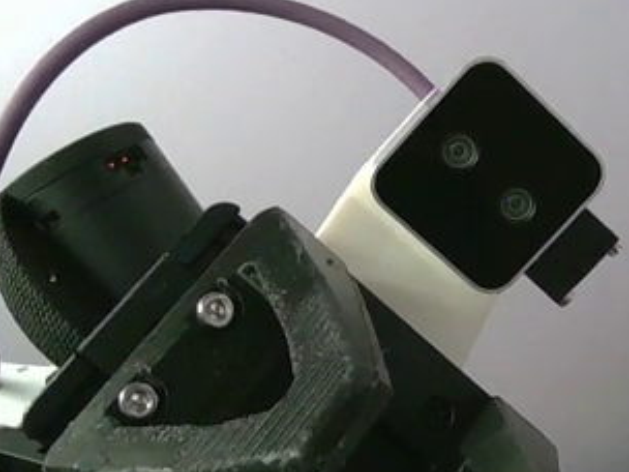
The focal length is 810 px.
### Of the surface at 358,77 and the surface at 189,441, which is a longer way from the camera?
The surface at 358,77.

### The surface at 42,172 vs the surface at 390,201: is the first one farther from the camera?
Yes.

### Judging from the image, how far is the surface at 358,77 from the surface at 390,201?
53.2cm.

### Checking: how far is the surface at 452,100 from my camera right now?
18.6cm.

### farther from camera: the surface at 303,452 than the surface at 418,59?
No.

### how far away is the surface at 303,452 from the surface at 418,59
64.0cm.

